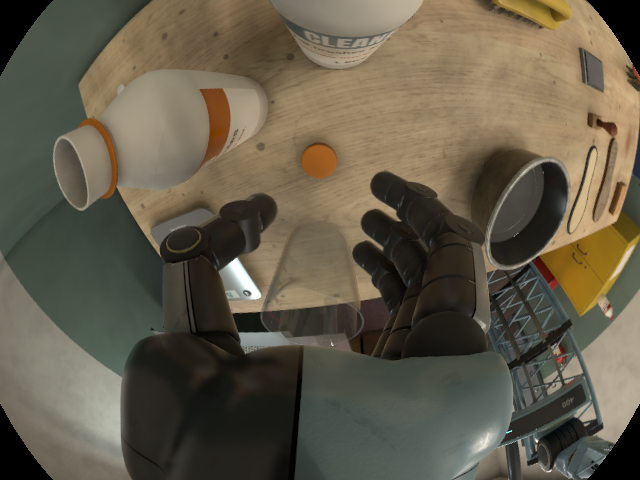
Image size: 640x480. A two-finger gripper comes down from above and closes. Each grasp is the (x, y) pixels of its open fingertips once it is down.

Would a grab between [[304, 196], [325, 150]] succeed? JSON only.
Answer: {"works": false, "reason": "finger_hits_object"}

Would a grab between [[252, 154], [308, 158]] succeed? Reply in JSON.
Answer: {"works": false, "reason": "finger_hits_object"}

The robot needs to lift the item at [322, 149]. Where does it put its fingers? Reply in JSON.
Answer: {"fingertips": [[294, 155], [343, 162]]}

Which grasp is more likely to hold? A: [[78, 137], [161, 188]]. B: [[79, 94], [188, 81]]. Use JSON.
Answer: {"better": "A", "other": "slips"}

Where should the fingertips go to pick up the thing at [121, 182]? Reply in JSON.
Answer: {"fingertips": [[107, 95], [141, 190]]}

